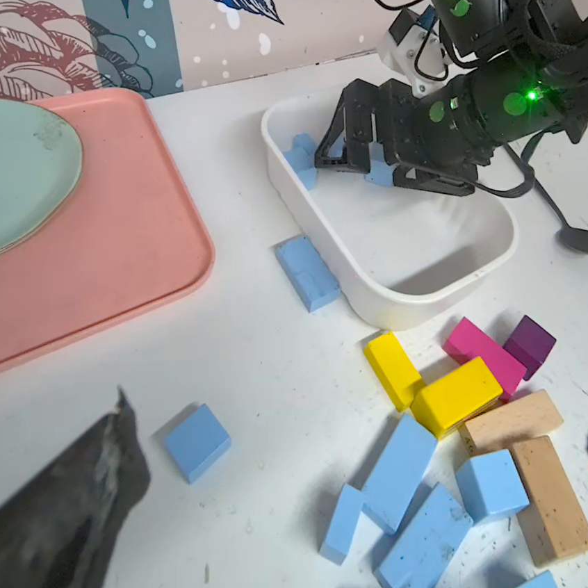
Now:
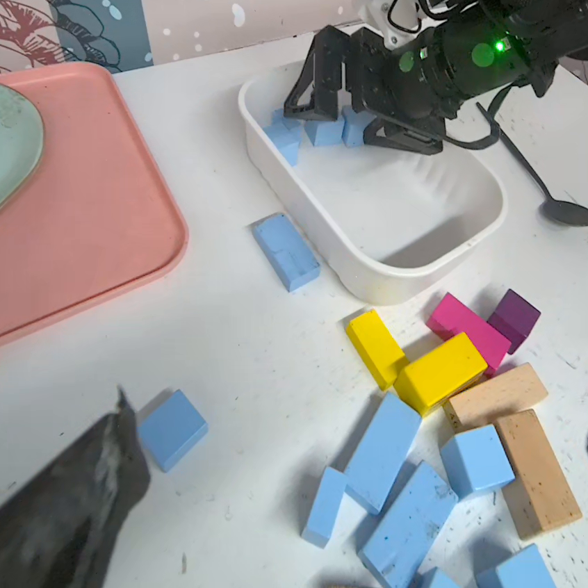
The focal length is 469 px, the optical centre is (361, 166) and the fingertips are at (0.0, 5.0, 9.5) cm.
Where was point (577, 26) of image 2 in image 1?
out of view
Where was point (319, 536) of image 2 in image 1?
[336, 552]
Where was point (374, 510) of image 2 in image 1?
[391, 530]
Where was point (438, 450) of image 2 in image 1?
[454, 473]
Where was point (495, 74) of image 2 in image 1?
[527, 121]
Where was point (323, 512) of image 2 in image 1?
[340, 529]
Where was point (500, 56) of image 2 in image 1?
[533, 105]
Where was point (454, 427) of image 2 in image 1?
[469, 450]
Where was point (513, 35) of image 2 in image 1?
[547, 85]
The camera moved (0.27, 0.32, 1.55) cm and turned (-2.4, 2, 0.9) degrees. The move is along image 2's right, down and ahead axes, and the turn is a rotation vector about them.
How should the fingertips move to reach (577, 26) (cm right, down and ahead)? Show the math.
Same point in image 1: out of view, so can't triangulate
Estimated depth: about 24.7 cm
Right of the camera: about 11.4 cm
Down from the camera: about -6.9 cm
From the fingertips = (right, down, depth) - fingertips = (11.4, -6.9, 24.7) - (0.0, 5.0, 9.5) = (11.4, -11.9, 15.2) cm
Between the fingers? no
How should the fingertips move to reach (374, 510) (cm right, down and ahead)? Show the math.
Same point in image 1: (391, 530)
Lens distortion: small, but non-square pixels can throw off triangulation
Estimated depth: about 27.5 cm
Right of the camera: about 0.8 cm
Down from the camera: about 18.9 cm
From the fingertips = (right, down, depth) - fingertips = (0.8, 18.9, 27.5) - (0.0, 5.0, 9.5) = (0.8, 13.9, 18.0) cm
Between the fingers? no
